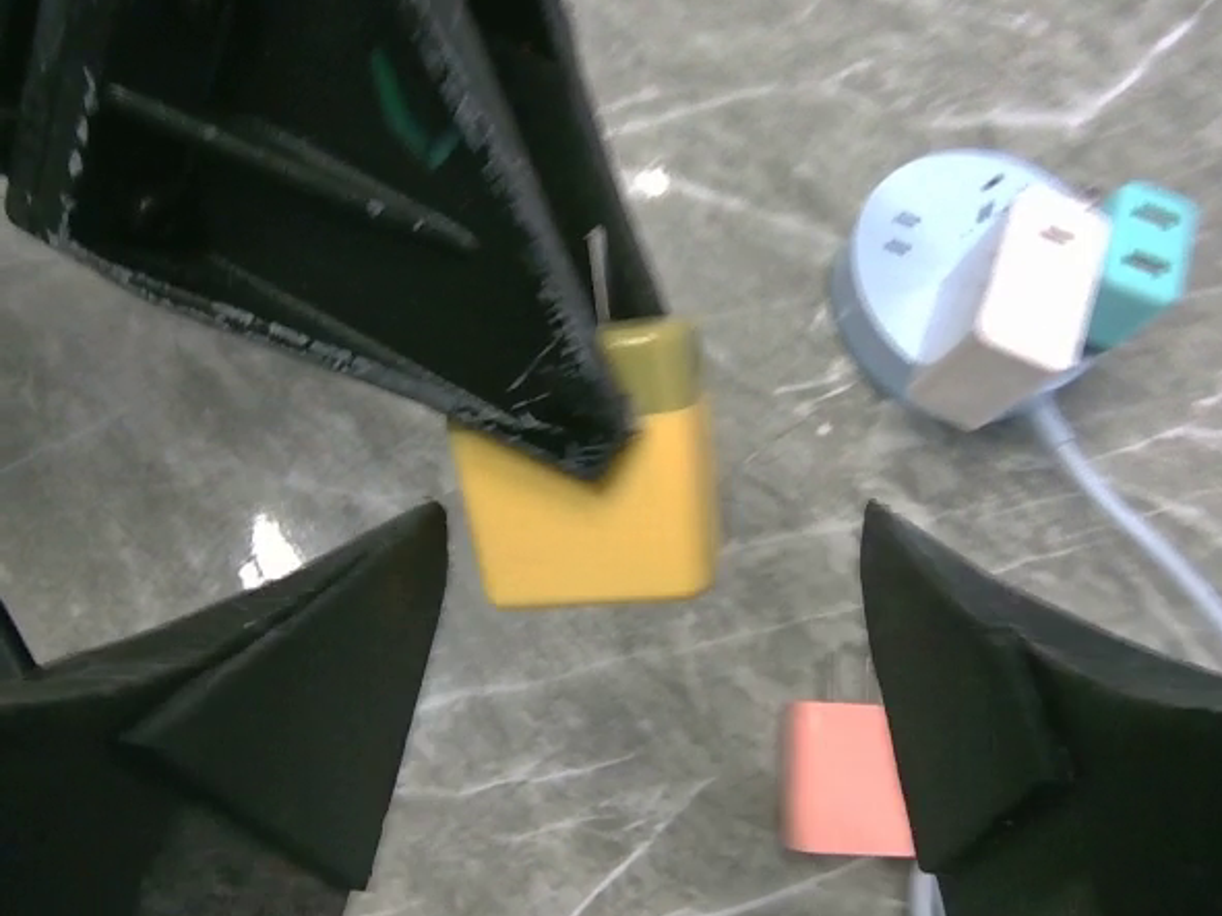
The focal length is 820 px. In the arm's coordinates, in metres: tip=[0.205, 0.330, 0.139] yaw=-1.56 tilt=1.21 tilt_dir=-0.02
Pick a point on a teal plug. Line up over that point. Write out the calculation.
Teal plug: pixel (1154, 222)
Where the gripper would land: (648, 526)
Gap right in the picture ≈ 0.159 m
Gap up in the picture ≈ 0.112 m
Picture right, in the arm's axes = (cos(yaw), sin(yaw)) = (cos(-1.56), sin(-1.56)) = (0.011, -1.000)
Picture up, in the arm's axes = (-sin(yaw), cos(yaw)) = (1.000, 0.011)
Move = gap right × picture right + gap up × picture up = 0.159 × (0.011, -1.000) + 0.112 × (1.000, 0.011) = (0.114, -0.158) m
New position = tip + move = (0.205, 0.330) + (0.114, -0.158) = (0.319, 0.172) m
Length of the move = √(0.114² + (-0.158)²) = 0.195 m
Lined up already (within 0.02 m)? 0.195 ≥ 0.02, so no
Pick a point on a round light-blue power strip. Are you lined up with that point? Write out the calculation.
Round light-blue power strip: pixel (925, 214)
Where the gripper would land: (648, 526)
Gap right in the picture ≈ 0.104 m
Gap up in the picture ≈ 0.140 m
Picture right, in the arm's axes = (cos(yaw), sin(yaw)) = (cos(-1.56), sin(-1.56)) = (0.011, -1.000)
Picture up, in the arm's axes = (-sin(yaw), cos(yaw)) = (1.000, 0.011)
Move = gap right × picture right + gap up × picture up = 0.104 × (0.011, -1.000) + 0.140 × (1.000, 0.011) = (0.141, -0.102) m
New position = tip + move = (0.205, 0.330) + (0.141, -0.102) = (0.346, 0.228) m
Length of the move = √(0.141² + (-0.102)²) = 0.174 m
Lined up (within 0.02 m)? 0.174 ≥ 0.02, so no
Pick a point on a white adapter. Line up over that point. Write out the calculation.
White adapter: pixel (1014, 311)
Where the gripper would land: (648, 526)
Gap right in the picture ≈ 0.103 m
Gap up in the picture ≈ 0.073 m
Picture right, in the arm's axes = (cos(yaw), sin(yaw)) = (cos(-1.56), sin(-1.56)) = (0.011, -1.000)
Picture up, in the arm's axes = (-sin(yaw), cos(yaw)) = (1.000, 0.011)
Move = gap right × picture right + gap up × picture up = 0.103 × (0.011, -1.000) + 0.073 × (1.000, 0.011) = (0.074, -0.102) m
New position = tip + move = (0.205, 0.330) + (0.074, -0.102) = (0.279, 0.228) m
Length of the move = √(0.074² + (-0.102)²) = 0.126 m
Lined up already (within 0.02 m)? 0.126 ≥ 0.02, so no
